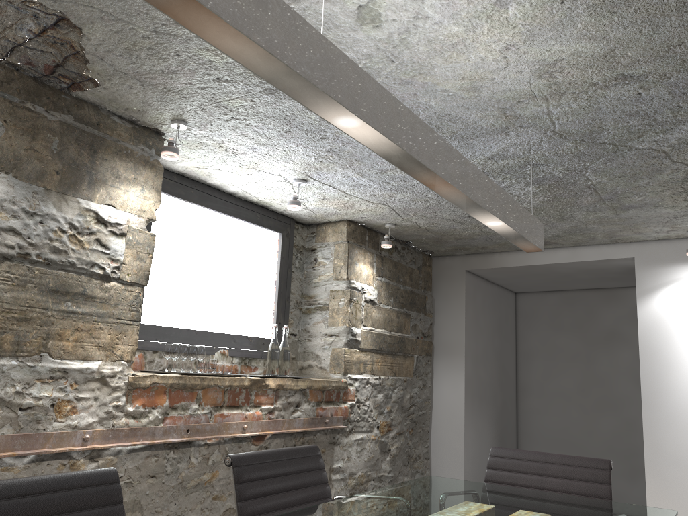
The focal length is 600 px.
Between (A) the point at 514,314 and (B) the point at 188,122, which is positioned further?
(A) the point at 514,314

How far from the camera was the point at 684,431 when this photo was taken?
13.0 ft

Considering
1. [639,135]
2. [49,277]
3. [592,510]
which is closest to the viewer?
[592,510]

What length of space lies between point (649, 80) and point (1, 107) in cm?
229

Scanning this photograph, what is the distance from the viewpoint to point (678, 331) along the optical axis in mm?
4073

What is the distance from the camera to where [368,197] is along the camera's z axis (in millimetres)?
3549

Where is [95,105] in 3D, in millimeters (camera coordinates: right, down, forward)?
(-1029, -631, 2471)

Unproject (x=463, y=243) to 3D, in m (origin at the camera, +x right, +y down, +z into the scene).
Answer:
(0.93, -0.11, 4.64)

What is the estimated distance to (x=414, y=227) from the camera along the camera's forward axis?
13.8 feet

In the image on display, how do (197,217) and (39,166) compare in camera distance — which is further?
(197,217)

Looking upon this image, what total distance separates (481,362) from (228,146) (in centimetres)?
325

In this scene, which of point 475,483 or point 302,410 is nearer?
point 475,483

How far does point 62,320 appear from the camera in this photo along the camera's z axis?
2274 millimetres

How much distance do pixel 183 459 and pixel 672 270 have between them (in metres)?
3.46

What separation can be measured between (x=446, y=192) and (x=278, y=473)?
1105 millimetres

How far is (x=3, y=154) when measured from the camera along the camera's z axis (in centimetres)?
213

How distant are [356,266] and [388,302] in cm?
50

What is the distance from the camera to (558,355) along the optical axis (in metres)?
5.78

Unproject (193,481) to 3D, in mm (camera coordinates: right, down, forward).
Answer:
(-695, 1029, 2744)

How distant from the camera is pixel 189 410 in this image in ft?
9.03

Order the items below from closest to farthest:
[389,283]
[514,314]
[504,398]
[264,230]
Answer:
[264,230] → [389,283] → [504,398] → [514,314]

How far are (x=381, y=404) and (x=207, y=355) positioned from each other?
144 centimetres

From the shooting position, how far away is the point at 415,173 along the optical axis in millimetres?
1560
